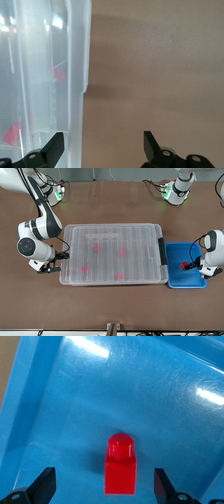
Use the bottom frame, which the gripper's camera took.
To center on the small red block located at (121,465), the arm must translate right.
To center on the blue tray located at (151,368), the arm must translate right.
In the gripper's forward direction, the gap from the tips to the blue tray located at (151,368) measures 0.02 m.
